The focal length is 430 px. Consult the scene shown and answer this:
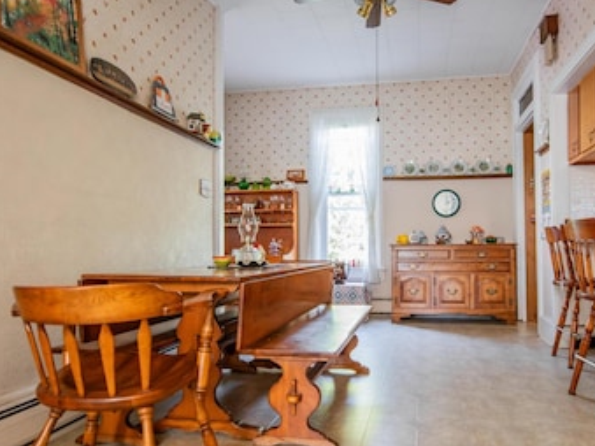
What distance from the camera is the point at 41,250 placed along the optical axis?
206 cm

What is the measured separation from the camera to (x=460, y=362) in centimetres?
315

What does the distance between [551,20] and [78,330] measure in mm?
4268

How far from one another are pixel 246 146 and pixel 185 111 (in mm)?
2855

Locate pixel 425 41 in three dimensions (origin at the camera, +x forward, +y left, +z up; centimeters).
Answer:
(464, -141, 197)

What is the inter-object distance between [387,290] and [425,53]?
9.77ft

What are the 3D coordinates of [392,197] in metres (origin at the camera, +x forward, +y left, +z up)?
(5.74, -1.31, 0.33)

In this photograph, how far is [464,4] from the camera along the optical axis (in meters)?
3.92

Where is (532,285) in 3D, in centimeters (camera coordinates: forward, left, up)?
(478, -275, -73)

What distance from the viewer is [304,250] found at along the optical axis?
595 centimetres

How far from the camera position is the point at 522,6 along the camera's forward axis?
3.93 m

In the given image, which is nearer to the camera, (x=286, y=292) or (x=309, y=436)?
(x=309, y=436)

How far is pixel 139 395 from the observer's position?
1300 millimetres

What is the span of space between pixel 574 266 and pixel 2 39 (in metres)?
3.38

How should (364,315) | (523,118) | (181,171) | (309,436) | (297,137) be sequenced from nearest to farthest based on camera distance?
1. (309,436)
2. (364,315)
3. (181,171)
4. (523,118)
5. (297,137)

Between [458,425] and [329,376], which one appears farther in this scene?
[329,376]

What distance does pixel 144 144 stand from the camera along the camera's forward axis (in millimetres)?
2907

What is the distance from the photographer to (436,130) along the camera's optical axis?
565 centimetres

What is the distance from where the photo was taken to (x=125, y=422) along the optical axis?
6.33 ft

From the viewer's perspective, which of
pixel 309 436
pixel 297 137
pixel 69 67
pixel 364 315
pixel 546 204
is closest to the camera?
pixel 309 436

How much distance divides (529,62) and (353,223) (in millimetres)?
2833

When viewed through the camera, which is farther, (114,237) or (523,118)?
(523,118)

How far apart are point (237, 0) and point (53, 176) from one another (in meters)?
2.62
